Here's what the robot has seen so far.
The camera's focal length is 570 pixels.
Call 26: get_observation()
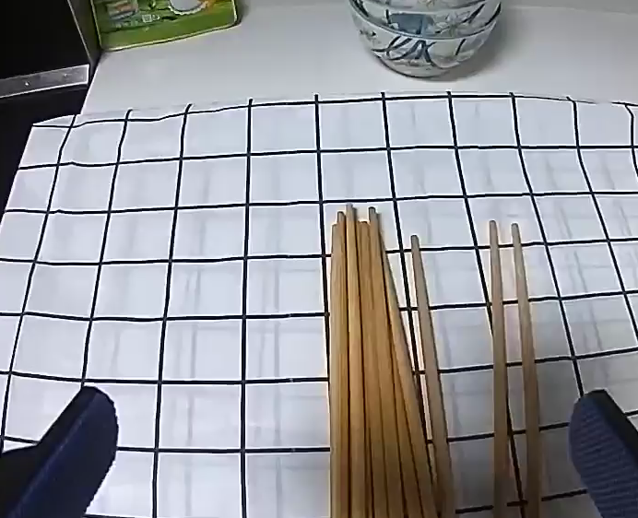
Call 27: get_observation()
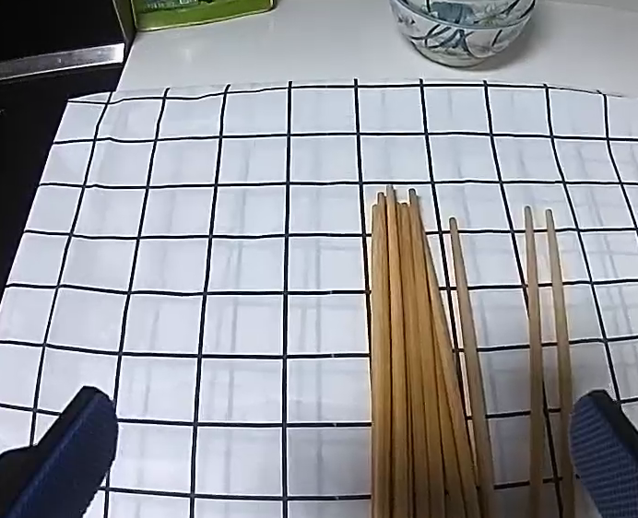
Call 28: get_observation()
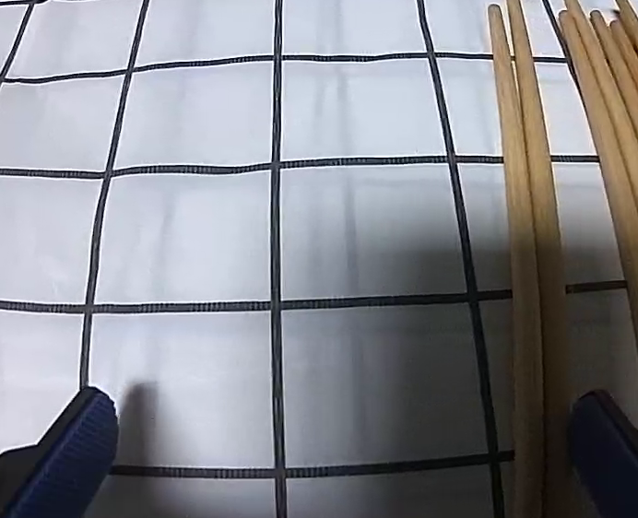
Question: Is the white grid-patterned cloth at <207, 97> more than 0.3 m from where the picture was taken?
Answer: no

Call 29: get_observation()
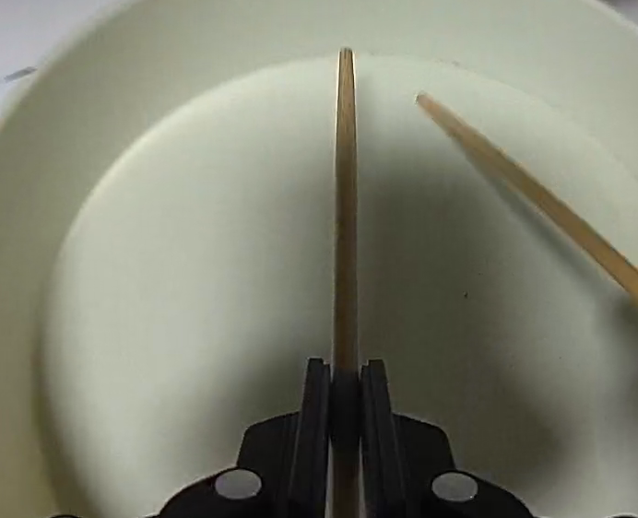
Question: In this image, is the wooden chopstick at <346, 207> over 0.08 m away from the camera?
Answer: yes

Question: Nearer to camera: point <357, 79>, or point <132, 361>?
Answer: Point <132, 361>, I think.

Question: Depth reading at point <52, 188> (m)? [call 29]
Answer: About 0.172 m.

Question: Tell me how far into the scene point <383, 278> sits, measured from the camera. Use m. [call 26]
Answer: About 0.324 m.

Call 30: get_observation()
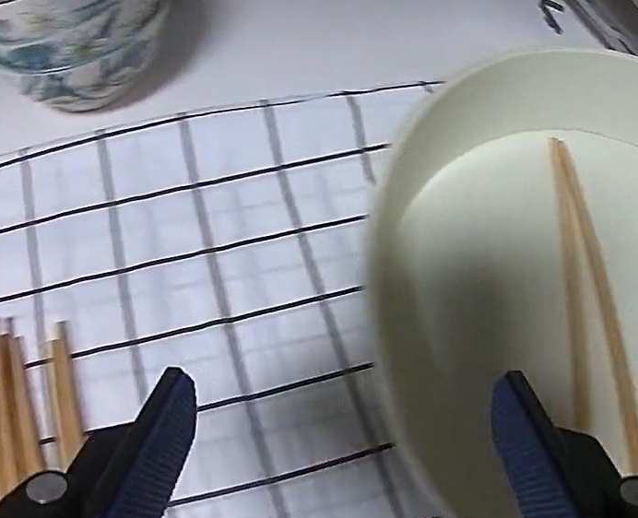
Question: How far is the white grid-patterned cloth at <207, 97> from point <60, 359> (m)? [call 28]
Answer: Around 0.084 m.

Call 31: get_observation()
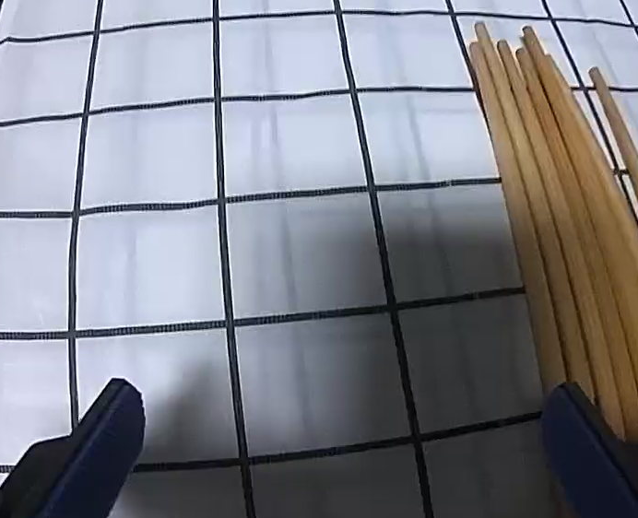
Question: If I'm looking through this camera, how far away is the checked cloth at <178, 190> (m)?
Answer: It's roughly 0.173 m from the lens.

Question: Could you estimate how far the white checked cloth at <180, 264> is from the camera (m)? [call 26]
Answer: About 0.340 m.

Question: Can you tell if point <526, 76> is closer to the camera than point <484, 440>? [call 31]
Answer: no

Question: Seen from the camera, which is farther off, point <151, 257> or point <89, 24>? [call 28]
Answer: Probably point <89, 24>.

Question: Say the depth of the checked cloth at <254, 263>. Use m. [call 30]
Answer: 0.282 m.

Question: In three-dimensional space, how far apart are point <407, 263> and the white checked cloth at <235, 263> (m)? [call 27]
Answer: My estimate is 0.103 m.

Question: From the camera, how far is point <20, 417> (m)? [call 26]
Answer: About 0.285 m from the camera.

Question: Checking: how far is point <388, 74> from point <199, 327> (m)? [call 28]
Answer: Somewhere around 0.091 m.

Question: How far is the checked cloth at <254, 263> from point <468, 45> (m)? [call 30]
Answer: About 0.236 m.

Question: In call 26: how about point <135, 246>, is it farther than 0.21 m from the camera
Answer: yes

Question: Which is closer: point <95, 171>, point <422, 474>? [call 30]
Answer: Closer: point <422, 474>

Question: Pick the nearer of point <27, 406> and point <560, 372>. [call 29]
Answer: The nearer one is point <27, 406>.

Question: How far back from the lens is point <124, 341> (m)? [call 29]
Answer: Approximately 0.177 m.

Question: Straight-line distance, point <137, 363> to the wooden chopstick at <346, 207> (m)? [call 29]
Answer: Roughly 0.084 m in a straight line.

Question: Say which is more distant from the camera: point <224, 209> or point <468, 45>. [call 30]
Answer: Point <468, 45>, it's more distant.

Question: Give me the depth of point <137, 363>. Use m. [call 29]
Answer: I'd estimate 0.175 m.

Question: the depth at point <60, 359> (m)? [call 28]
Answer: 0.127 m from the camera.

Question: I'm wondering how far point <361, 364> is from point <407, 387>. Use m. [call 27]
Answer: Roughly 0.028 m in a straight line.

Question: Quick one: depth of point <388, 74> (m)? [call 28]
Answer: Estimated at 0.161 m.

